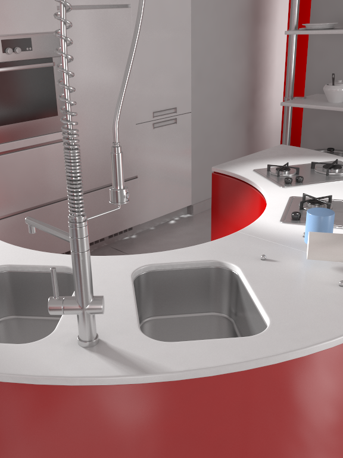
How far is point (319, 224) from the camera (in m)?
1.59
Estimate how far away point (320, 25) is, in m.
3.78
